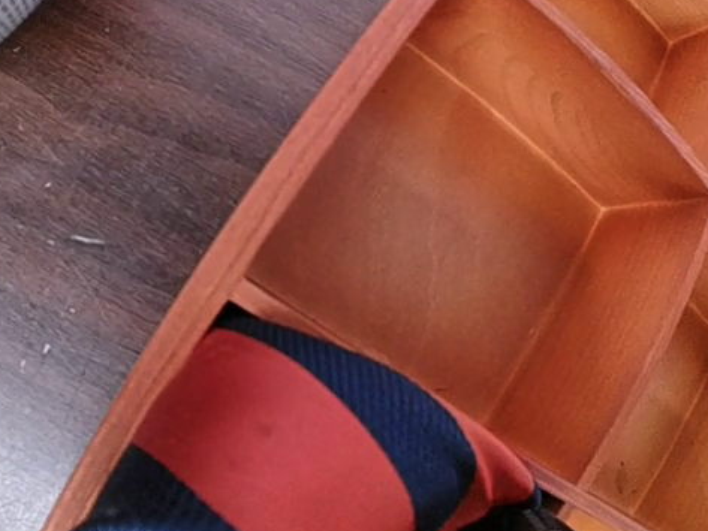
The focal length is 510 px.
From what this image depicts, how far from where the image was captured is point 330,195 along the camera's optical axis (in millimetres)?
131

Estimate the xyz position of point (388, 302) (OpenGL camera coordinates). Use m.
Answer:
(0.009, -0.010, -0.135)

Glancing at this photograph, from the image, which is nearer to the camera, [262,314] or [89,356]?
[262,314]

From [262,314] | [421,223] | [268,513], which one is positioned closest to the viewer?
[268,513]

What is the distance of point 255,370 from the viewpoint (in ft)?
0.227

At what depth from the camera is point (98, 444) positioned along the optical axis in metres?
0.074

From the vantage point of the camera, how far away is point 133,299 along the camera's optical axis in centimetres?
12.0

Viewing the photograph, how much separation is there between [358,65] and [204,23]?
0.065m

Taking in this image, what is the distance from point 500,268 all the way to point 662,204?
52mm

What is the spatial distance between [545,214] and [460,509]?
98mm

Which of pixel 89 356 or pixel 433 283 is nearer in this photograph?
pixel 89 356

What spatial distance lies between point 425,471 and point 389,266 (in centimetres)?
7.4

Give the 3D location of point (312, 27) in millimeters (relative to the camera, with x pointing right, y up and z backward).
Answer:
(-11, 66, -130)

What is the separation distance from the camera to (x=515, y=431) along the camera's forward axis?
129mm

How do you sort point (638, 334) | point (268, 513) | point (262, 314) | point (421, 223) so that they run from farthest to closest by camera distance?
point (421, 223) > point (638, 334) > point (262, 314) > point (268, 513)

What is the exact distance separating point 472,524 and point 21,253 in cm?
12.5

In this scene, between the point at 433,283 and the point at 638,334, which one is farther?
the point at 433,283

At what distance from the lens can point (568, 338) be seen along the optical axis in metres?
0.133

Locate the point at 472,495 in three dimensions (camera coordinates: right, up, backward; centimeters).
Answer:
(2.0, -3.7, -7.6)

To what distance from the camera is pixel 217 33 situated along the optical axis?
0.408 ft

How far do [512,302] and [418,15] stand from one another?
0.088m

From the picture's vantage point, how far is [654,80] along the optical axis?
0.524ft

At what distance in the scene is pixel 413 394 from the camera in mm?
72
